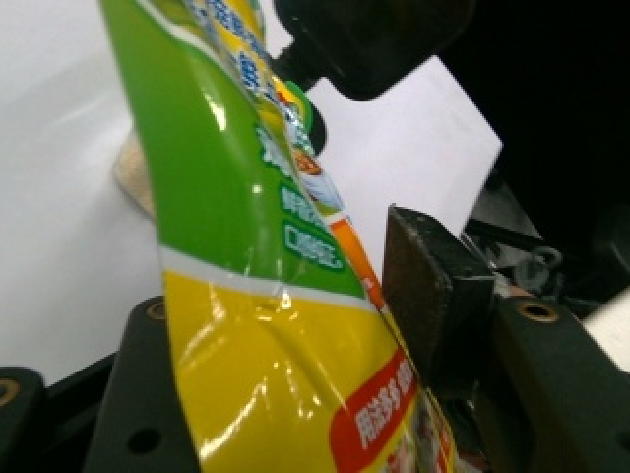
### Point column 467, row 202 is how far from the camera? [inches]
16.6 in

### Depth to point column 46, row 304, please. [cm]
19.7 cm

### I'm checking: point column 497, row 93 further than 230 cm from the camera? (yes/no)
No

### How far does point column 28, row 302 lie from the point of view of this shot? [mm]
193 mm

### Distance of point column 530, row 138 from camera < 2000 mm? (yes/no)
Yes

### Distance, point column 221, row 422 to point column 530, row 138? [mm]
1384 mm

